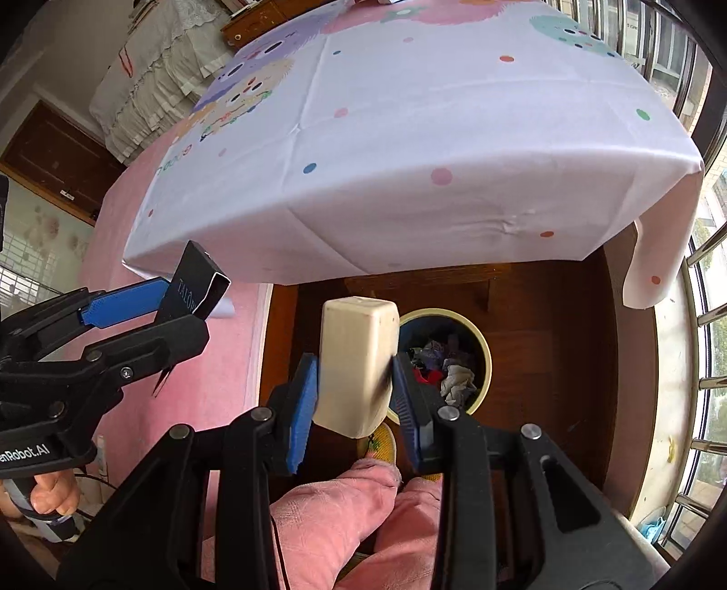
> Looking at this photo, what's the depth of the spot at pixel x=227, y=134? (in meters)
I'd estimate 0.266 meters.
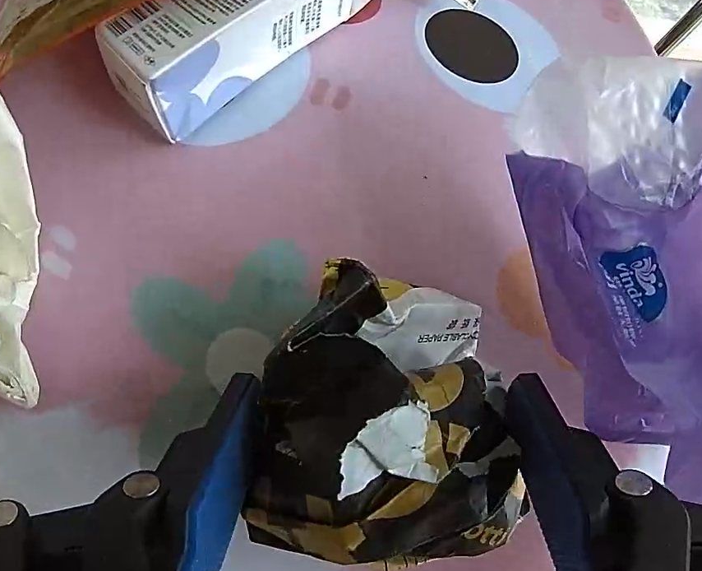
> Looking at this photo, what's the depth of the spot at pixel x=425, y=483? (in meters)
I'd estimate 0.092 meters.
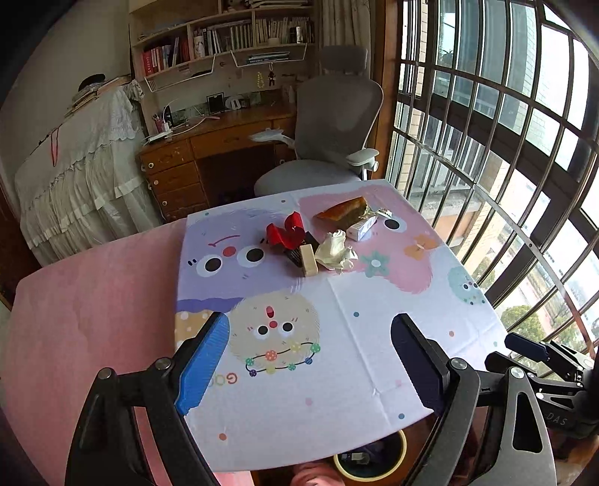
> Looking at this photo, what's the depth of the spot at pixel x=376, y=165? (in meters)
I'd estimate 1.146 meters.
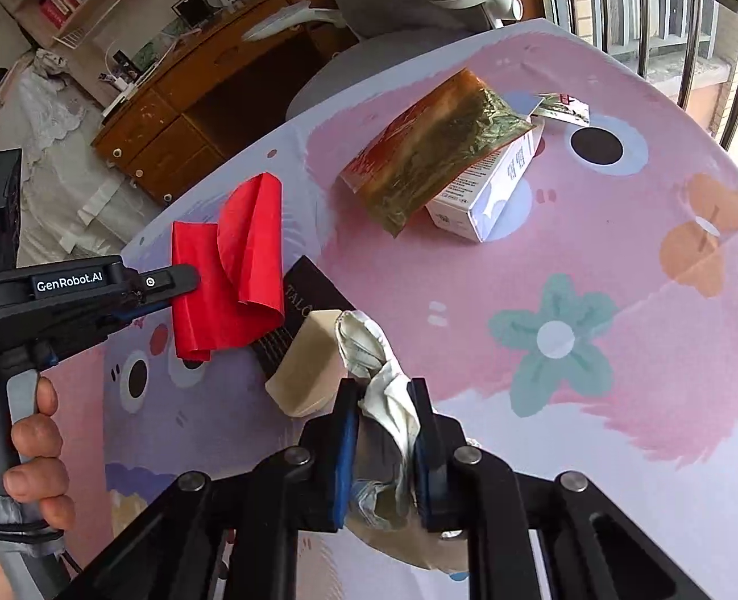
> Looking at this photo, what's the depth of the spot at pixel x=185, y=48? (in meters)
I'd estimate 0.853 meters.
